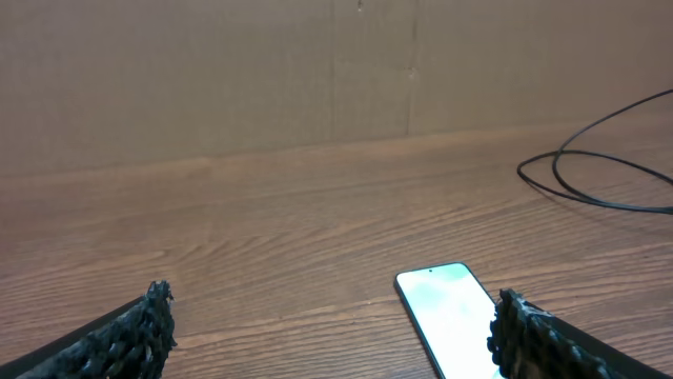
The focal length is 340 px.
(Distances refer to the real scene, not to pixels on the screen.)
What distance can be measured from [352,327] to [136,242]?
27.2 cm

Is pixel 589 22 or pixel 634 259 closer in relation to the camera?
pixel 634 259

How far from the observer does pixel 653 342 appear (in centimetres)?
27.1

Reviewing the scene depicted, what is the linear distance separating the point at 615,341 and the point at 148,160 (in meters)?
0.649

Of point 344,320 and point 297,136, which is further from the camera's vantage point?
point 297,136

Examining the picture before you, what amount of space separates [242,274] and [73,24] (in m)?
0.439

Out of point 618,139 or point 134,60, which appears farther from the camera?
point 618,139

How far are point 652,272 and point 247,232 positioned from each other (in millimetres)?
427

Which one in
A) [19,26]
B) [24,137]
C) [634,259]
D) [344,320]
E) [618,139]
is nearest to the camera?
[344,320]

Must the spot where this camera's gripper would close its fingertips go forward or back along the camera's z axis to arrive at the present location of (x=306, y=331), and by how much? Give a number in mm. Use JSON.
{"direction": "forward", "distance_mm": 190}

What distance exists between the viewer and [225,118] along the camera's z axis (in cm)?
57.7

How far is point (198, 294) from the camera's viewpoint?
0.323m

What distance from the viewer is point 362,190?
48.8 centimetres

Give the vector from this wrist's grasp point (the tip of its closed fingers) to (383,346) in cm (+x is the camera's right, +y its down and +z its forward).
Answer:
(3.8, 9.1, 17.6)

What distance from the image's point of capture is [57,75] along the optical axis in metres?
0.496

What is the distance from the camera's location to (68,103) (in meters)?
0.516

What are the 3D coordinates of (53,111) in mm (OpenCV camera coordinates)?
(-434, -121, 516)

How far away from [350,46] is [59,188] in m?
0.502

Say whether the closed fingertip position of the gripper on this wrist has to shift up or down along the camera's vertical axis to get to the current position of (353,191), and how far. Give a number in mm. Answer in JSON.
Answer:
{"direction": "up", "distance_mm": 32}

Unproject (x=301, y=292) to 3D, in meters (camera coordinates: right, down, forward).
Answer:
(-0.034, 0.096, 0.323)

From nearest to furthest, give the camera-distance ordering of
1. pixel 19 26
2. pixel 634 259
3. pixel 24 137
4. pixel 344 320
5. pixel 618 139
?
pixel 344 320, pixel 634 259, pixel 19 26, pixel 24 137, pixel 618 139

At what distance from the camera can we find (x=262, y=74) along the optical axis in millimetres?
557

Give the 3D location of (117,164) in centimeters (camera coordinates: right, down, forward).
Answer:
(-37.2, -4.3, 57.4)

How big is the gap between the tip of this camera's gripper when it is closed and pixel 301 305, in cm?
22.7

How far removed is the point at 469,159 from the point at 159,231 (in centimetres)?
47.3

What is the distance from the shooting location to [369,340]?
276 mm

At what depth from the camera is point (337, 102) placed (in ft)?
1.985
